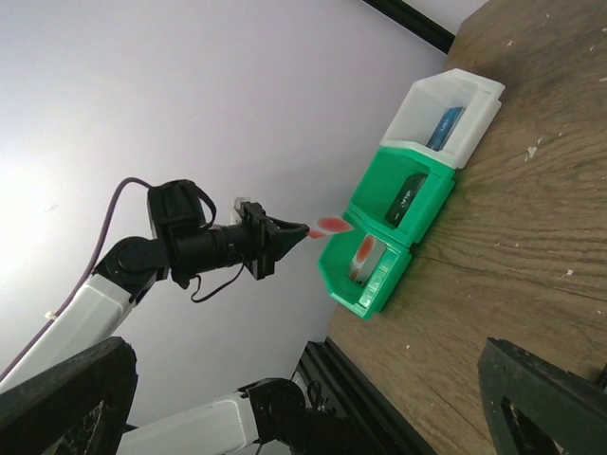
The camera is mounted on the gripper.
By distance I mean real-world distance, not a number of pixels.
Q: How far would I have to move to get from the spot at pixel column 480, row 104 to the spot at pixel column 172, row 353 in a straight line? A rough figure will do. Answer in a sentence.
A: The direct distance between the spot at pixel column 480, row 104 and the spot at pixel column 172, row 353 works out to 68 cm.
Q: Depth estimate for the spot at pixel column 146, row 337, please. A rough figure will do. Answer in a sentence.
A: The estimated depth of the spot at pixel column 146, row 337 from the camera is 72 cm.
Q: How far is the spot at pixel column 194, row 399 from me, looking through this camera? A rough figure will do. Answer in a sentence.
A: Along the camera's viewing axis, the spot at pixel column 194, row 399 is 74 cm out.
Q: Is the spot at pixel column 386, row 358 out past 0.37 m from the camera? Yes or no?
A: yes
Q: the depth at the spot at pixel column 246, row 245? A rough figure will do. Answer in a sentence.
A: The spot at pixel column 246, row 245 sits 51 cm from the camera.
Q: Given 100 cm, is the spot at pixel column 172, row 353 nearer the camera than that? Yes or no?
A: yes
